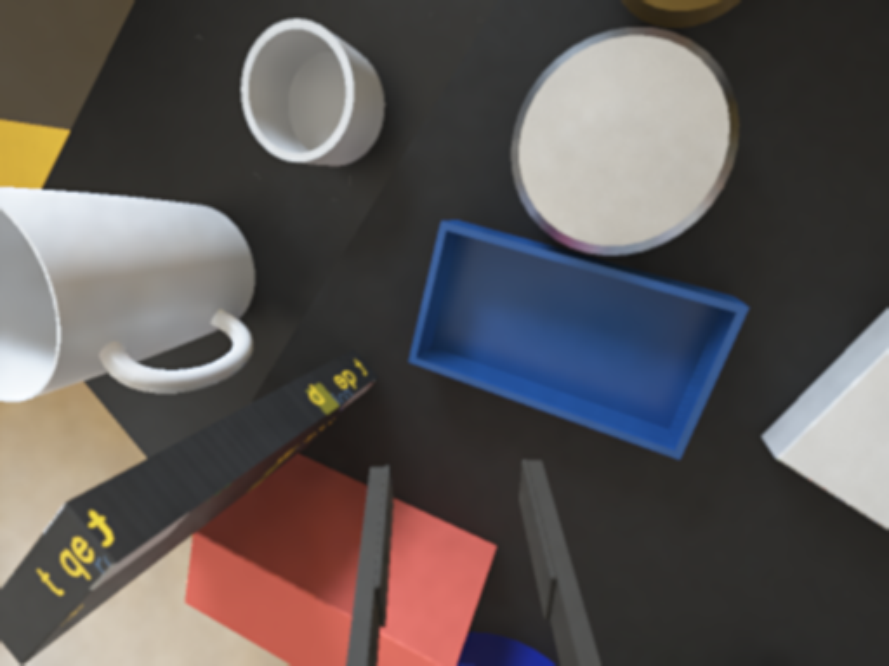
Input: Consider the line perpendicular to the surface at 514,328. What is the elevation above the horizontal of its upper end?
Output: 90 degrees
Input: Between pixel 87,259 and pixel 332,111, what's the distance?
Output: 13.5 centimetres
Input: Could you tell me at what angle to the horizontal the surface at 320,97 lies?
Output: 0 degrees
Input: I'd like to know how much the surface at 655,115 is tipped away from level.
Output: 0 degrees
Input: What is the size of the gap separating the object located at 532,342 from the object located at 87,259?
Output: 8.8 centimetres
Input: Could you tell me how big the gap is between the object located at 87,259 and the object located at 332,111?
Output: 6.2 centimetres
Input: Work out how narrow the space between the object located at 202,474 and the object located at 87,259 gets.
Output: 2.6 centimetres
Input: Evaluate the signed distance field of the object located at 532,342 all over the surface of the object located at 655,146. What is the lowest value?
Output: 0.4 centimetres
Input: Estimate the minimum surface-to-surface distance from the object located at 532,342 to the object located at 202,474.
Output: 3.6 centimetres
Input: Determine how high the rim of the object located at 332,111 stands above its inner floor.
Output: 3.0 centimetres
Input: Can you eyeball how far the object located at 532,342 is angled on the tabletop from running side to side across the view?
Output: 14 degrees
